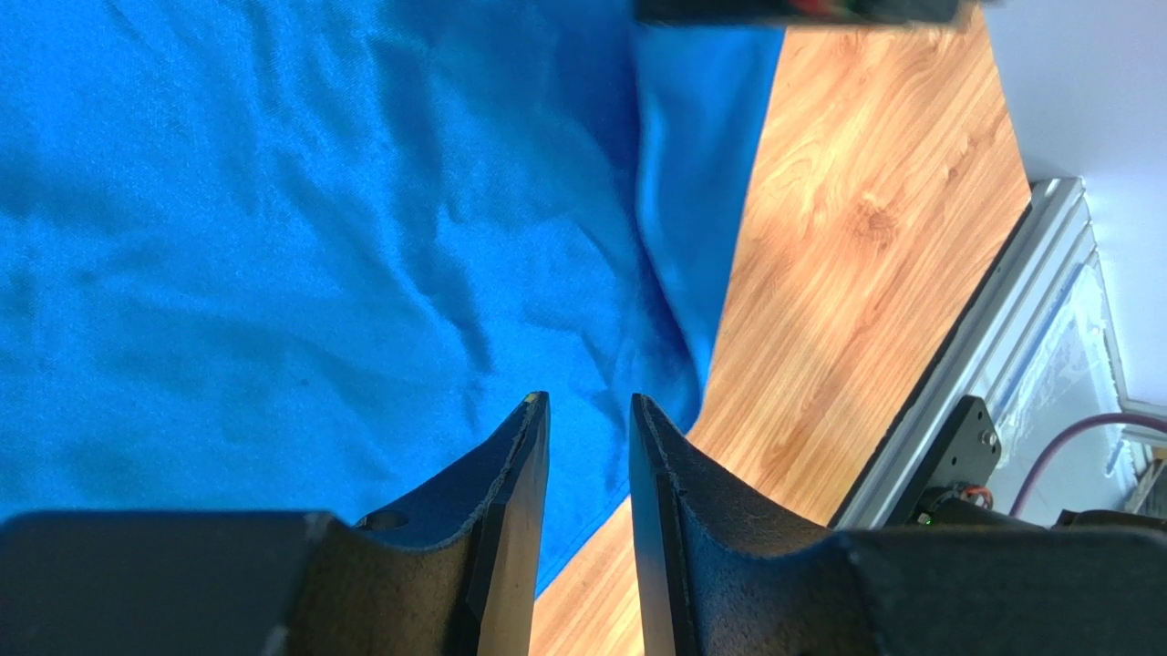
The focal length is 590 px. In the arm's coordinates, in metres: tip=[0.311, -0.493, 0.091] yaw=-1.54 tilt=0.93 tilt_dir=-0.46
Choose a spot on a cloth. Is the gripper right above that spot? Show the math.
Cloth: pixel (370, 210)
Going straight down, the gripper lands at: (477, 368)
Offset right in the picture ~ -0.036 m
Offset up in the picture ~ 0.053 m
Picture right, in the arm's axes = (cos(yaw), sin(yaw)) = (cos(-1.54), sin(-1.54)) = (0.031, -1.000)
Picture up, in the arm's axes = (-sin(yaw), cos(yaw)) = (1.000, 0.031)
Move = offset right * picture right + offset up * picture up = -0.036 * (0.031, -1.000) + 0.053 * (1.000, 0.031) = (0.052, 0.038) m
Target = tip + move = (0.311, -0.493) + (0.052, 0.038) = (0.363, -0.455) m
Distance to move = sqrt(0.052**2 + 0.038**2) = 0.064 m
Lined up (within 0.02 m)? 0.064 >= 0.02, so no
